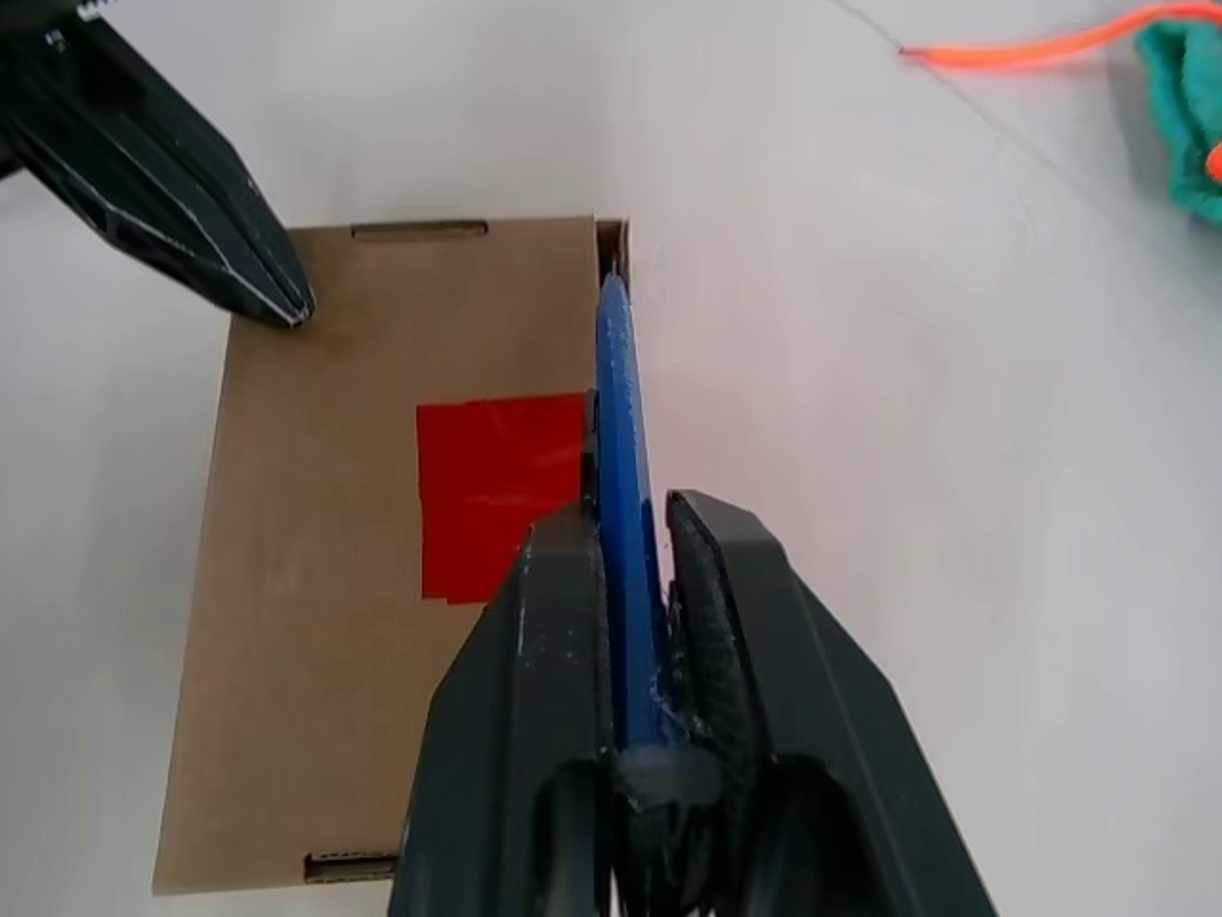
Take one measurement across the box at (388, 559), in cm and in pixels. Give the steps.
Real size ≈ 13.2 cm
Opposite edges: (341, 879), (438, 223)
Apparent size = √((438 - 341)² + (879 - 223)²) = 663 px
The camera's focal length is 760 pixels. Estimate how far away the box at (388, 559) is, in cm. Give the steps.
Distance from the camera = focal length · real size / apparent size = 760 · 13.2 / 663 = 15.1 cm
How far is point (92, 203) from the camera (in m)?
0.142
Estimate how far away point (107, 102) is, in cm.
14.2
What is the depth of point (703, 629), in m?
0.070
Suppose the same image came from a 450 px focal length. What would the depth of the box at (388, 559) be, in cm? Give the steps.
Distance from the camera = focal length · real size / apparent size = 450 · 13.2 / 663 = 9.0 cm
